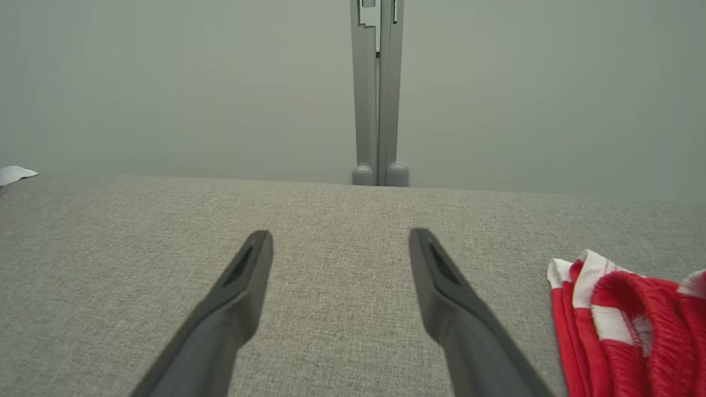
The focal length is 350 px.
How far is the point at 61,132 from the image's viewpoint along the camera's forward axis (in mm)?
595

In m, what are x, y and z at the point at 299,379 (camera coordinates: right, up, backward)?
(-0.023, -0.080, -0.148)

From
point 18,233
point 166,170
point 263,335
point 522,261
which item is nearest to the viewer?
point 263,335

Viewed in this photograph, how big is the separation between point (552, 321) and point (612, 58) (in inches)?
17.62

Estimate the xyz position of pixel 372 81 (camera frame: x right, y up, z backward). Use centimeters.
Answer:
(2.8, 17.2, -51.7)

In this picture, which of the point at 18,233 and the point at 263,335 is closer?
the point at 263,335

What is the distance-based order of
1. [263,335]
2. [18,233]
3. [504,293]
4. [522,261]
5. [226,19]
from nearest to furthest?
[263,335] < [504,293] < [522,261] < [18,233] < [226,19]

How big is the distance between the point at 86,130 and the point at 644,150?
0.916m

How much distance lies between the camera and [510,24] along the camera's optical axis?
1.512ft

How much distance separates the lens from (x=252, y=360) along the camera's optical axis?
155 millimetres

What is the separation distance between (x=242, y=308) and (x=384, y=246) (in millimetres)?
157

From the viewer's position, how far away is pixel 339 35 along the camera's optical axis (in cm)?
48.6

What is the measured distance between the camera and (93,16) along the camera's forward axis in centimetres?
49.0

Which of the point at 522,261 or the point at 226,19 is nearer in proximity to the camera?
the point at 522,261

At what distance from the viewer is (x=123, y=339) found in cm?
16.3

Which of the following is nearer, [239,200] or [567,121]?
[239,200]

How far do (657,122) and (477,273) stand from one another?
490mm

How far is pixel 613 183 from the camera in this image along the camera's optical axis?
56.4cm

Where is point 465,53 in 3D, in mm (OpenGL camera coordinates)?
(152, 197, -485)

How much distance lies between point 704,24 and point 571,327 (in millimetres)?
500

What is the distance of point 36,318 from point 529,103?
1.903 ft

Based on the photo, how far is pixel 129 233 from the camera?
24.1 centimetres

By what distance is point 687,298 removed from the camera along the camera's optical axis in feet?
0.521
